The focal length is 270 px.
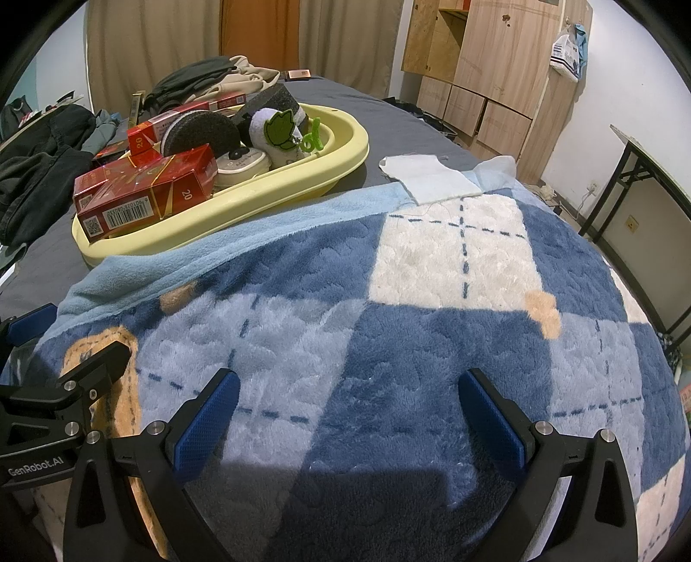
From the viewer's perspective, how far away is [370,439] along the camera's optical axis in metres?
0.095

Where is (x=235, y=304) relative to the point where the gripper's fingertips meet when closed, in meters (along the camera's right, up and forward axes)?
(-0.061, 0.032, 0.005)

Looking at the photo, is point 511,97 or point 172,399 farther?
point 511,97

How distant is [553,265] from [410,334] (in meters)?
0.131

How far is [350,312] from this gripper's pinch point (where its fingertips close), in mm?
29

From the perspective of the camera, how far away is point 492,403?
83 mm

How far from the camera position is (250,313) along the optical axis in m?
0.131

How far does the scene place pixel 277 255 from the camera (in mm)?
154

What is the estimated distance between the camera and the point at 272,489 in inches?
3.21

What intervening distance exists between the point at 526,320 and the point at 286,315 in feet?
0.424

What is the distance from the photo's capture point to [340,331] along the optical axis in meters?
0.125

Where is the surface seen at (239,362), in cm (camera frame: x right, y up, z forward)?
(-5.0, -3.1, 11.4)

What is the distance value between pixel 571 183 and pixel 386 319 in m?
1.999

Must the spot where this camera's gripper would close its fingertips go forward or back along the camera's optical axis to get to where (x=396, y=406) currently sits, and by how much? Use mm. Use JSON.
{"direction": "back", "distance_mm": 25}

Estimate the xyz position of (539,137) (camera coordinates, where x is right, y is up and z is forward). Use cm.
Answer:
(116.2, 97.0, 114.7)

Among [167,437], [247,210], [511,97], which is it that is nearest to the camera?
[167,437]

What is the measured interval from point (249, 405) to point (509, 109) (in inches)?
73.28

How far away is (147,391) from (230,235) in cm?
10.5

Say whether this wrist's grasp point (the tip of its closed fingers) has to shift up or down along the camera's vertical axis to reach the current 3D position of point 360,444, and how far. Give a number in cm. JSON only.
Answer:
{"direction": "down", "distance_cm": 2.1}

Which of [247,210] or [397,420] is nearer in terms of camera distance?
[397,420]

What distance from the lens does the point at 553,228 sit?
0.615 feet

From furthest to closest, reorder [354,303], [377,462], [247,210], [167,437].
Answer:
[247,210]
[354,303]
[377,462]
[167,437]

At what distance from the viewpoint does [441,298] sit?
137 millimetres

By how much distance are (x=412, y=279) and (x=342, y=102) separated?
40.6 centimetres

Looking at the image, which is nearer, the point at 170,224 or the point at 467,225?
the point at 170,224

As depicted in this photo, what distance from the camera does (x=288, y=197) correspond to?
0.183 meters

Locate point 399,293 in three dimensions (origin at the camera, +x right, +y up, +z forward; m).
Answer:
(0.026, 0.001, 0.139)
